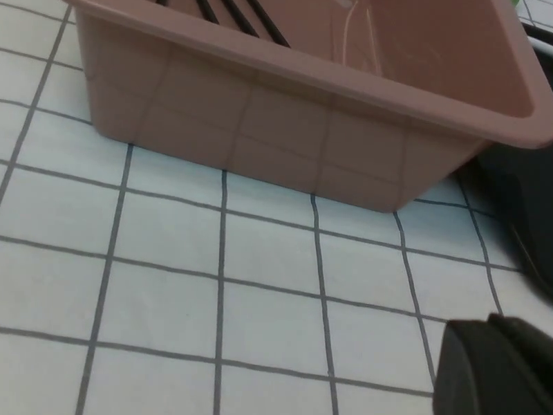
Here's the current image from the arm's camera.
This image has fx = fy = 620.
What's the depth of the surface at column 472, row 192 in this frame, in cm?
The camera is 36.2cm from the surface at column 472, row 192.
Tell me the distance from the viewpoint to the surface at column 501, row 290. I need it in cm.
It's about 31.6cm away.
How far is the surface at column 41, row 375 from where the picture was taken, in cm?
Somewhere near 20.7cm.
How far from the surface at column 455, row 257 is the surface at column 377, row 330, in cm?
The distance is about 7.3cm.
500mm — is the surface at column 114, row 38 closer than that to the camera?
yes
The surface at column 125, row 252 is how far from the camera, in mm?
Close to 251mm.
